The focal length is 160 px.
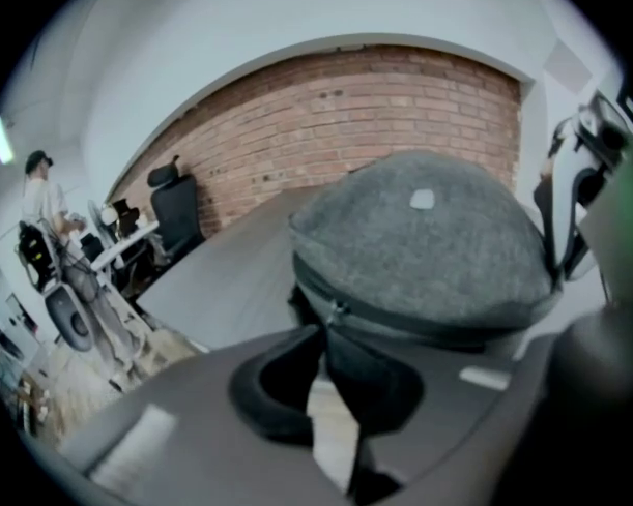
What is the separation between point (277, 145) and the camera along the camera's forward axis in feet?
2.287

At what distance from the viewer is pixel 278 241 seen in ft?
1.044

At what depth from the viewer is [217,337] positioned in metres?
0.149

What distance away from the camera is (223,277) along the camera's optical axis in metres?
0.241

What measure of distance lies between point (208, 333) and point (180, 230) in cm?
112.0

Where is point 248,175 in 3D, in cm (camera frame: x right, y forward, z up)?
(-40.2, 81.8, 45.6)

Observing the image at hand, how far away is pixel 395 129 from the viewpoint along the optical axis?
1.806ft

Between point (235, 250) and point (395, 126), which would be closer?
point (235, 250)

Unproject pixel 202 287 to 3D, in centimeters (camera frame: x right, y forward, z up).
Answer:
(-19.2, 22.8, -5.8)

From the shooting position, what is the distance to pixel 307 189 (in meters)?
0.719

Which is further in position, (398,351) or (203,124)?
(203,124)

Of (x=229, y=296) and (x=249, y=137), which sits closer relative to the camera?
(x=229, y=296)

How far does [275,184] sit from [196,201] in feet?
1.802

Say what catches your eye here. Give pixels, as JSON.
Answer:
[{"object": "zipper track", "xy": [432, 332]}, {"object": "zipper slider", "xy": [335, 314]}, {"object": "grey felt backpack", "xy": [422, 242]}]

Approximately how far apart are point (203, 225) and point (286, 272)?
1.273m

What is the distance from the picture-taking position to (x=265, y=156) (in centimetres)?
74.0

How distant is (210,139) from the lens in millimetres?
715

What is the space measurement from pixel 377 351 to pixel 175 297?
1.025ft
